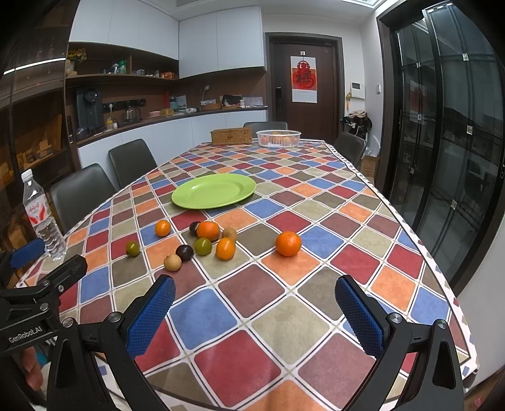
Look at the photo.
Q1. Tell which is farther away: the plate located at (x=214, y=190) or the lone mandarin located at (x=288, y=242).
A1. The plate

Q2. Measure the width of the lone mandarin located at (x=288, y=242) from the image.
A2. Approx. 3.8 cm

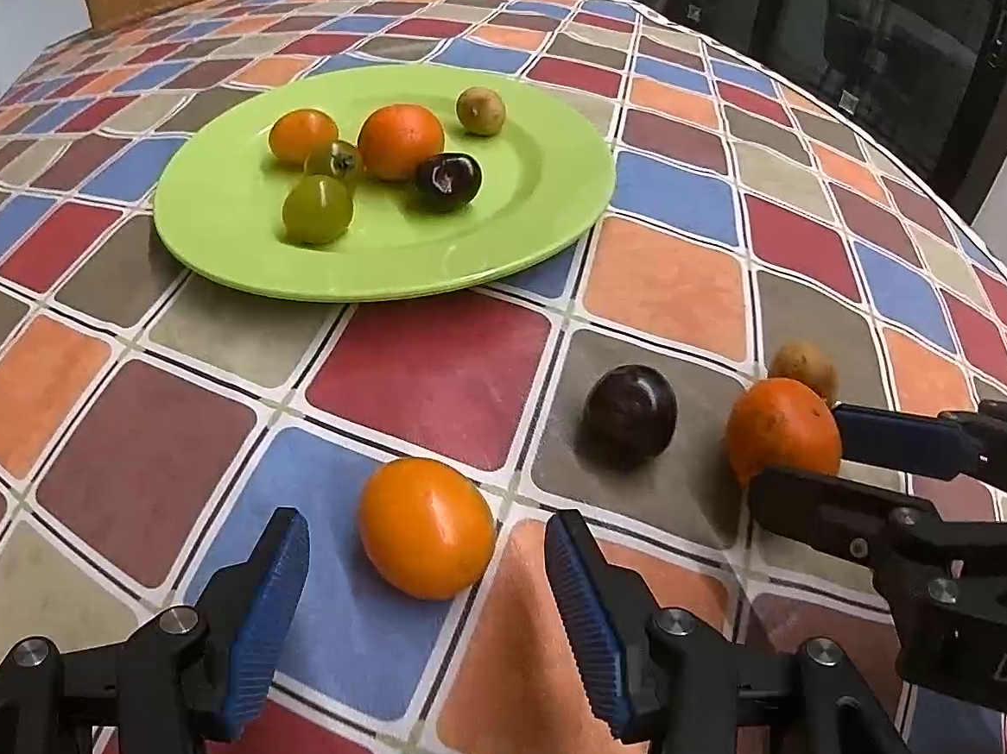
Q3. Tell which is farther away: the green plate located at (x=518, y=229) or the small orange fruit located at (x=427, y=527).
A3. The green plate

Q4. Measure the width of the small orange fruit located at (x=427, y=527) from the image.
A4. Approx. 3.4 cm

